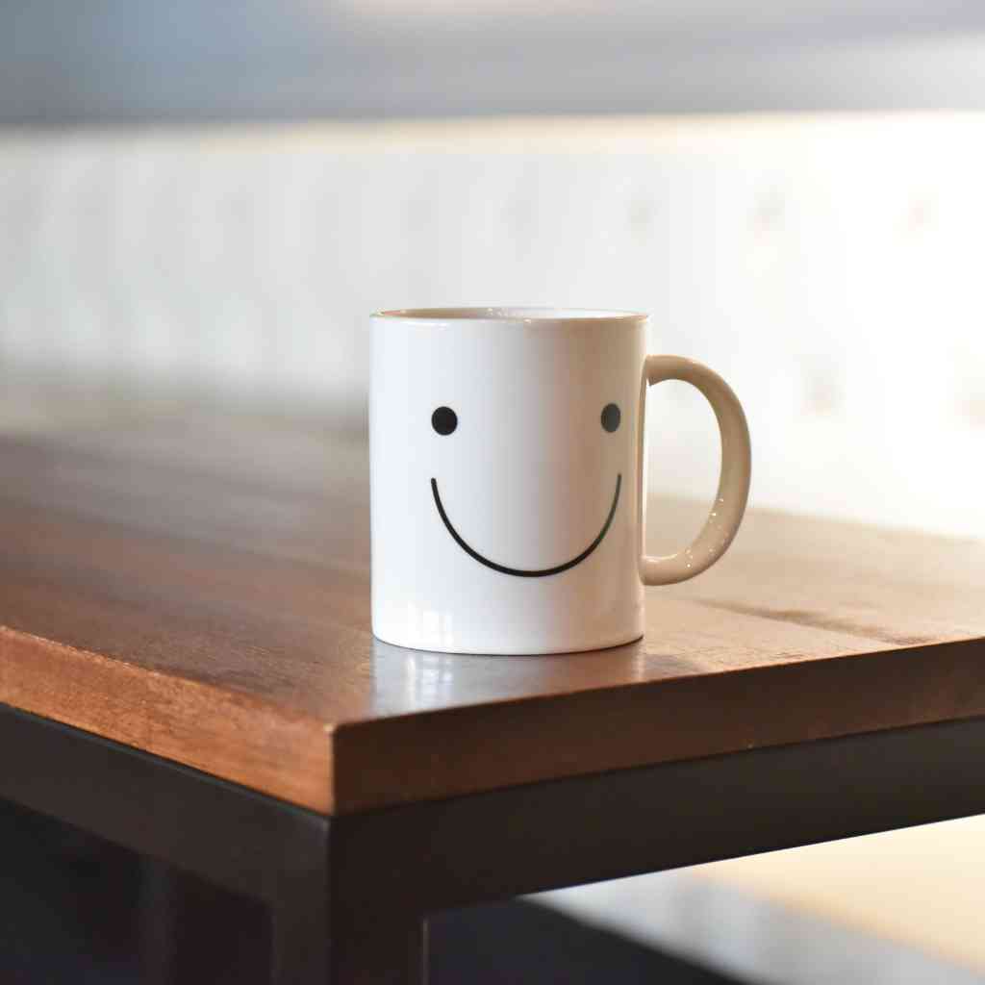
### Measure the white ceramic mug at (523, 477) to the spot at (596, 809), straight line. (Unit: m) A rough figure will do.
0.10 m

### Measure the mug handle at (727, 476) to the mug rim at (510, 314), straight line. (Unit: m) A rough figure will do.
0.09 m

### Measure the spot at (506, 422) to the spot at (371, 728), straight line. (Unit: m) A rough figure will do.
0.12 m

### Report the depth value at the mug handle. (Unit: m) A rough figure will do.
0.78 m

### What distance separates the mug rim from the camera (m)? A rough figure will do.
0.80 m

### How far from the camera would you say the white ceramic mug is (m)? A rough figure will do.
0.73 m

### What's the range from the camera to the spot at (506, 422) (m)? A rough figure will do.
0.73 m

